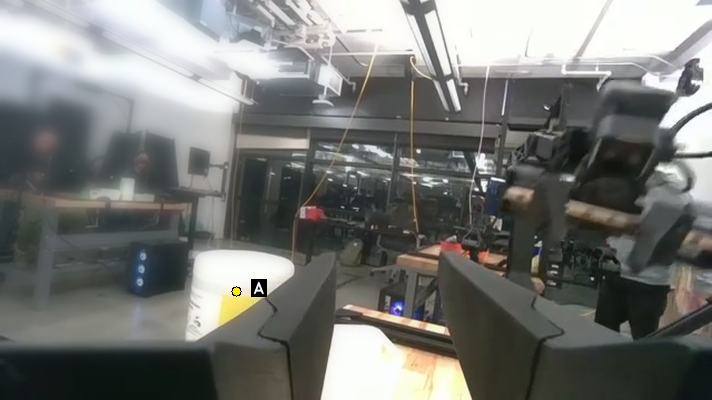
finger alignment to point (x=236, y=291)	131 millimeters left / 146 millimeters down
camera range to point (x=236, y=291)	353 millimeters
